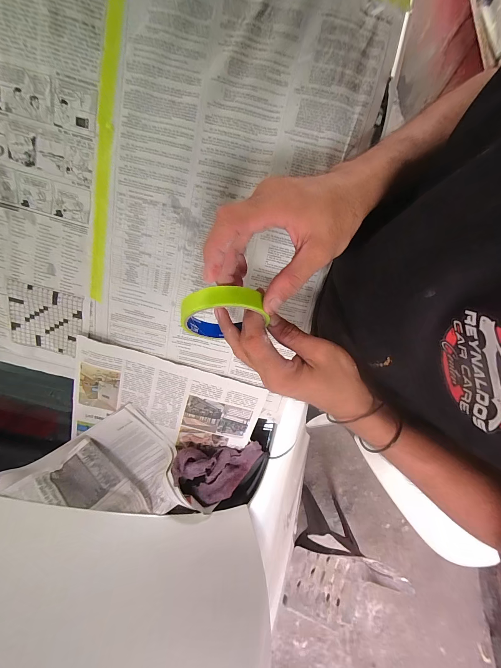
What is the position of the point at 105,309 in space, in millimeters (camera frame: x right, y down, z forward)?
(-217, -37, 401)

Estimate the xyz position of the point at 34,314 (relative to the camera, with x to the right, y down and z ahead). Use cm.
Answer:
(-32.5, -2.9, 40.0)

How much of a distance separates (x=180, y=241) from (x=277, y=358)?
8.84 inches

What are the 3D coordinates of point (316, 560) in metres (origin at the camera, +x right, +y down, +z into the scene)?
(0.324, 1.115, 1.312)

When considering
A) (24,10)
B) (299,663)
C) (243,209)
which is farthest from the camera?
(299,663)

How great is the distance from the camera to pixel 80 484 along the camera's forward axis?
46.6 cm

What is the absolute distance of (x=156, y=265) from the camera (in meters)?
0.377

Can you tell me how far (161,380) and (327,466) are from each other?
168.0 centimetres

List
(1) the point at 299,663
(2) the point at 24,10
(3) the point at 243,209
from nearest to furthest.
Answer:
1. (3) the point at 243,209
2. (2) the point at 24,10
3. (1) the point at 299,663

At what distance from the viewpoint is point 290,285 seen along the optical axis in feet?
0.755

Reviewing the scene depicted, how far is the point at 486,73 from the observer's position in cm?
25.8

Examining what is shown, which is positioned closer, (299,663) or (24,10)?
(24,10)

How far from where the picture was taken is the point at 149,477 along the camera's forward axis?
48.7cm

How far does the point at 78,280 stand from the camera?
383mm

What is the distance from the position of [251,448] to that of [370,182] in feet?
1.447

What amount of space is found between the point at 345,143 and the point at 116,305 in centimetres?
37.1

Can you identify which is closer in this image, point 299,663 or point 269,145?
point 269,145

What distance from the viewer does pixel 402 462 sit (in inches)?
10.65

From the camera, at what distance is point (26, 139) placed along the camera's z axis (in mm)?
326

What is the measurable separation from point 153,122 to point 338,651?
94.07 inches

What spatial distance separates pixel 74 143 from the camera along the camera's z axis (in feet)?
1.081

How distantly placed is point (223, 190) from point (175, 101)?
0.360ft
